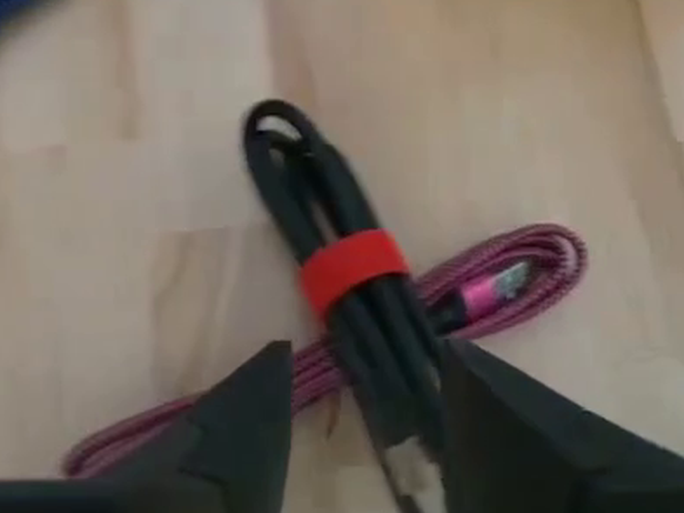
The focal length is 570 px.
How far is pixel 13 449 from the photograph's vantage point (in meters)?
0.162

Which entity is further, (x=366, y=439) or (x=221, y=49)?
(x=221, y=49)

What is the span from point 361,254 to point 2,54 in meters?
0.145

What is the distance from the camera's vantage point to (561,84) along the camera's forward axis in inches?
8.01

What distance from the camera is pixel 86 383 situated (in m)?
0.168

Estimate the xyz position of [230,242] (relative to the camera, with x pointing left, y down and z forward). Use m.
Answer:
(0.036, -0.004, 0.181)

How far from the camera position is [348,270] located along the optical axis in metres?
0.144

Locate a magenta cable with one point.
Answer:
(496, 289)

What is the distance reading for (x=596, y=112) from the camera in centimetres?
20.2

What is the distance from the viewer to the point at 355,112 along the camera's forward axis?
0.637 ft

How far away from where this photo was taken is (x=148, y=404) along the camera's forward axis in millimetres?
168

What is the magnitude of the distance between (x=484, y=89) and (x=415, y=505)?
0.139m

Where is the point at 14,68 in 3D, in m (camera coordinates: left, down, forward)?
(0.111, -0.064, 0.187)

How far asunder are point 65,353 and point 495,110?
162 mm

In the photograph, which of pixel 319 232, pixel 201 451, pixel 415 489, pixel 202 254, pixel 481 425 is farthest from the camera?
pixel 202 254

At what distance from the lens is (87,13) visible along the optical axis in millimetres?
194

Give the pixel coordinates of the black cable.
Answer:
[388, 364]

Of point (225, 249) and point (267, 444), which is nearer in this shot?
point (267, 444)
